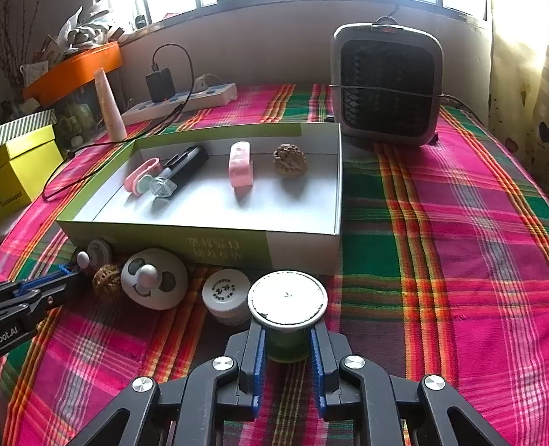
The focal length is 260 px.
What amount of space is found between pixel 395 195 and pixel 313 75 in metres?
0.447

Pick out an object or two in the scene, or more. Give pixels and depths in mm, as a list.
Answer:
- green white-lidded jar (287, 301): 107 mm
- open cardboard box (222, 250): 154 mm

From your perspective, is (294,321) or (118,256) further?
(118,256)

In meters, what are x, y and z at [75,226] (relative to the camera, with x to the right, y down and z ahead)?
(-0.168, -0.001, 0.177)

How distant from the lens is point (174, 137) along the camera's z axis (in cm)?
27.2

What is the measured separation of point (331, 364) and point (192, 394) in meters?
0.044

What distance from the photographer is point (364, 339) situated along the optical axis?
120 mm

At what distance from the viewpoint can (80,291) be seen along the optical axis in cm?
15.9

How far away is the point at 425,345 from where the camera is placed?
4.36 inches

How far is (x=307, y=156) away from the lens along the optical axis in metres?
0.251

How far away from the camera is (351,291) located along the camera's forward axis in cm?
14.2

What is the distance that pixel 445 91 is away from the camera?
464 mm

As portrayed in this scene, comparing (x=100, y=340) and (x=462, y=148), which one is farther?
(x=462, y=148)

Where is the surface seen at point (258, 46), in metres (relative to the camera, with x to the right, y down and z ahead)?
(-0.040, -0.399, 0.499)

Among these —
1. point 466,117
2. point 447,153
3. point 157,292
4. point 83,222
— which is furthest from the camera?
point 466,117

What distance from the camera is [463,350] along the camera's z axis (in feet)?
0.336

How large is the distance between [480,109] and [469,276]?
586mm

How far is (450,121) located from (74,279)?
1.627 ft
